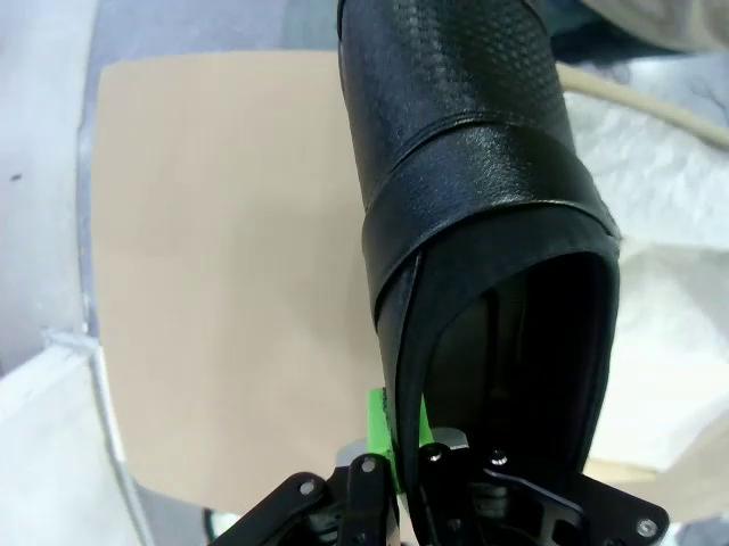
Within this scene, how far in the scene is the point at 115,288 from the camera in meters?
0.427

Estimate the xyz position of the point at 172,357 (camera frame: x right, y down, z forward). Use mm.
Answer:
(-242, 75, 452)

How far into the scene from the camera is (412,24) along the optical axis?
11.0cm

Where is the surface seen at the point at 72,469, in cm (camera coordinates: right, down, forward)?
(-124.9, 72.2, 127.4)

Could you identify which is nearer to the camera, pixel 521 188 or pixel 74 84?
pixel 521 188

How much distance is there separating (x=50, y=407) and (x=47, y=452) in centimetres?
18.2

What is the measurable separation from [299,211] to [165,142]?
16.3 centimetres

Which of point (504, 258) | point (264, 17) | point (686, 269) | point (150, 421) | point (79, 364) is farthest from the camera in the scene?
point (79, 364)

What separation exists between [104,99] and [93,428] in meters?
1.651

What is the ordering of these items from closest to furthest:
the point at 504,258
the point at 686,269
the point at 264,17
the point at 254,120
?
the point at 504,258, the point at 686,269, the point at 254,120, the point at 264,17

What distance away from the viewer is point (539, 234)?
0.085 metres

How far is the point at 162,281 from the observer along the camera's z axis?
0.420 m

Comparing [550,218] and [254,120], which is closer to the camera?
[550,218]

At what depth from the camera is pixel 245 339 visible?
43.6cm

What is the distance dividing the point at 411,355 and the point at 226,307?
371 mm

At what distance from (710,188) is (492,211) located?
29.7 centimetres

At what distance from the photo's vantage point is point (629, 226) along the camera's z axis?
0.284 metres

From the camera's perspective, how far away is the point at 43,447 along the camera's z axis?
115.0 cm

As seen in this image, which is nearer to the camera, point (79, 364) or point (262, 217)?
point (262, 217)

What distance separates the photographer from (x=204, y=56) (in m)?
0.337

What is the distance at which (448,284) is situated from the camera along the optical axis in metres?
0.088

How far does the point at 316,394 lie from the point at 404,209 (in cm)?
38.6

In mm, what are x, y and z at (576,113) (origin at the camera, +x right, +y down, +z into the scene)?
(162, -146, 279)
